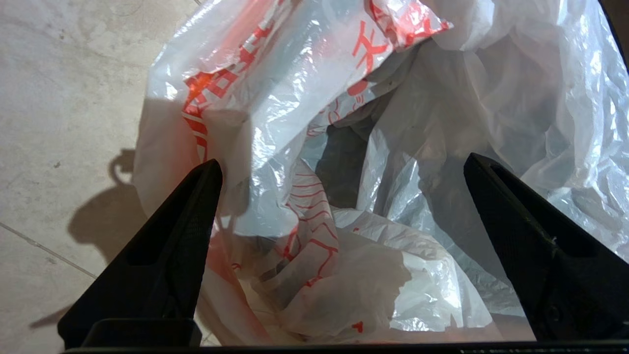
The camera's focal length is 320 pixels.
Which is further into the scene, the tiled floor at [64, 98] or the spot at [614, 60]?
The tiled floor at [64, 98]
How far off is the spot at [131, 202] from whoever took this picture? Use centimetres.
36.0 centimetres
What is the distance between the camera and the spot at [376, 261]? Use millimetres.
166 millimetres
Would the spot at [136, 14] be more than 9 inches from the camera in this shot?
Yep
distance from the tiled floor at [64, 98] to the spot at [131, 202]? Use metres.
0.125 metres
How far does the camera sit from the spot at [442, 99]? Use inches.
8.9 inches
